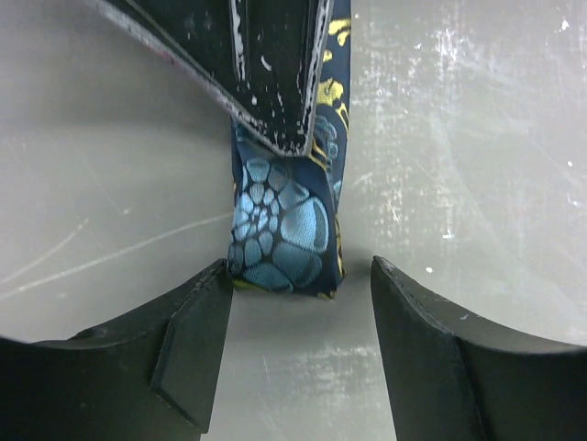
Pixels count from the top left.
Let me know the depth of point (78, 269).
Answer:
Along the camera's viewing axis, point (78, 269) is 15 centimeters out.
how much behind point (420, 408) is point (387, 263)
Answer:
The front-to-back separation from point (420, 408) back to point (387, 263) is 5 centimeters.
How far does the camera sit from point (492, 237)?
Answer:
Point (492, 237) is at a depth of 15 centimeters.
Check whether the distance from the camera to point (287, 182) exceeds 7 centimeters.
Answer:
Yes.
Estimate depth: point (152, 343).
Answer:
Point (152, 343) sits 7 centimeters from the camera.
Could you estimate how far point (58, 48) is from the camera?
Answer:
Measured from the camera, point (58, 48) is 14 centimeters away.
